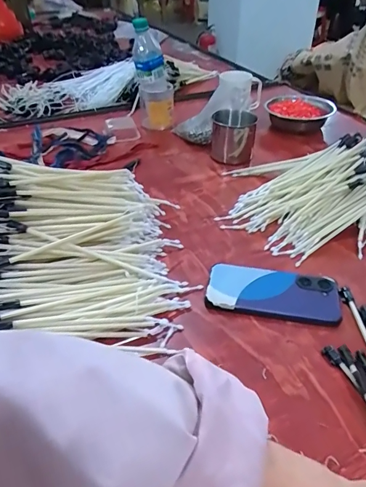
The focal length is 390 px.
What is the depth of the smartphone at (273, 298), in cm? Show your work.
Edge pixels: (207, 285), (340, 304)
Real size parallel to the image plane ≈ 17.5 cm
Apparent size = √((340 - 207)² + (304 - 285)²) = 134 px
Depth = focal length · real size / apparent size = 390 · 17.5 / 134 = 50.9 cm
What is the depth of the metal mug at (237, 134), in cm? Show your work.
Edge pixels: (234, 110), (234, 165)
Real size parallel to the image plane ≈ 11.7 cm
Apparent size = 165 - 110 = 55 px
Depth = focal length · real size / apparent size = 390 · 11.7 / 55 = 83.0 cm
